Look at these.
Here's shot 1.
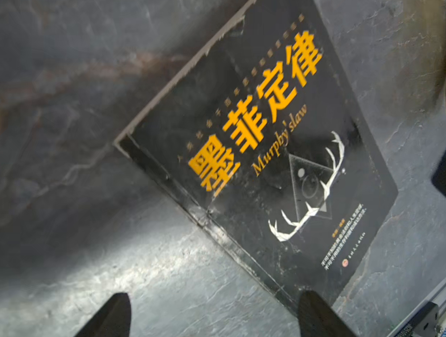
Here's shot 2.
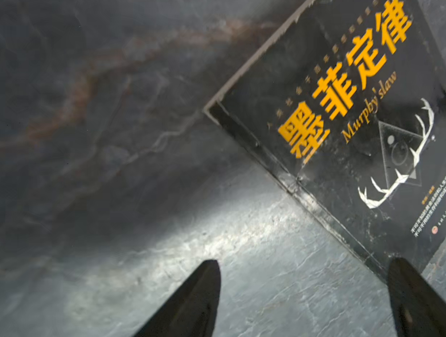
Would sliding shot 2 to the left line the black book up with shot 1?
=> yes
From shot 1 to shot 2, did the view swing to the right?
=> no
